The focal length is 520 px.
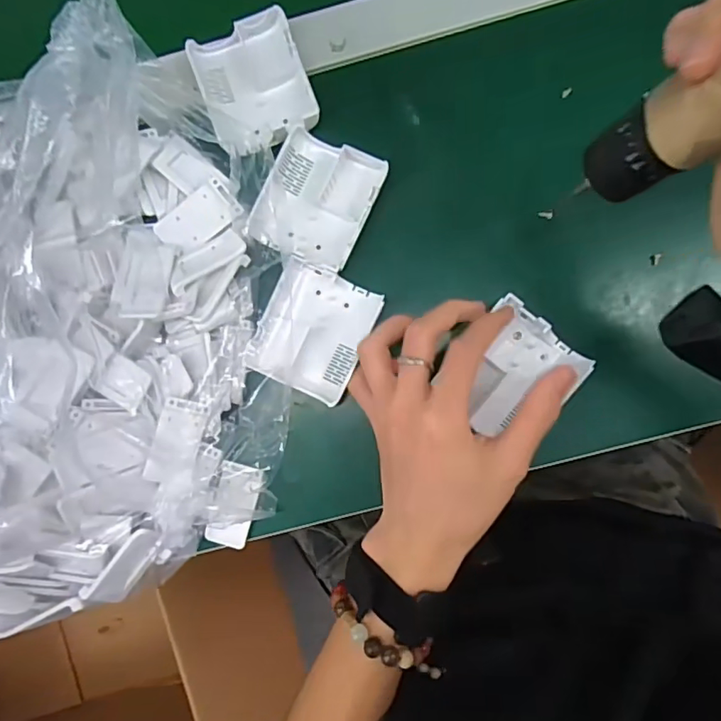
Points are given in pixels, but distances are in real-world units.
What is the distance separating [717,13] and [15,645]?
136.1cm

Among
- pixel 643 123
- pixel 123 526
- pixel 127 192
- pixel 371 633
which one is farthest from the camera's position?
pixel 127 192

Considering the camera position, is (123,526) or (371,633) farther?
(123,526)

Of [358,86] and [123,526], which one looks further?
[358,86]

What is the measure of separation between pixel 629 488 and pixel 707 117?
1.188 feet

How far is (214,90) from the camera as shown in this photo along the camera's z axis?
0.354 meters

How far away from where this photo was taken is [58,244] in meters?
0.333

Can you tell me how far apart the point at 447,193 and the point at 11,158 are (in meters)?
0.284

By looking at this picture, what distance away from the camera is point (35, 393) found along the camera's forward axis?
308 mm

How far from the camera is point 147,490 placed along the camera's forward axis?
327 millimetres

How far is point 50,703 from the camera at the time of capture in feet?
3.539

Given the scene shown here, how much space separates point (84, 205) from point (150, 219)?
0.133 feet

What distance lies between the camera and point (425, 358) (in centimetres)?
28.3

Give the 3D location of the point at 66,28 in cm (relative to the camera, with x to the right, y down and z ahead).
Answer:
(-15.2, -17.2, 27.1)

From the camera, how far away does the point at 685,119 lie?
0.636ft

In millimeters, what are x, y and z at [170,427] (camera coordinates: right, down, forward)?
(-117, 42, 320)

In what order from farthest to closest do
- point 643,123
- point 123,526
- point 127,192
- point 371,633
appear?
point 127,192 → point 123,526 → point 371,633 → point 643,123

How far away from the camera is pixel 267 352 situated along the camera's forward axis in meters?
0.339

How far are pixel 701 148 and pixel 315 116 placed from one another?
0.230 meters

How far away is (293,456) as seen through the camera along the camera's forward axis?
35.1 cm

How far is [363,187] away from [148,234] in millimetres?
145

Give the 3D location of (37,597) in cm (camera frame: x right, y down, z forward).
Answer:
(-19.4, 14.2, 31.1)

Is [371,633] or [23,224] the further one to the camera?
[23,224]
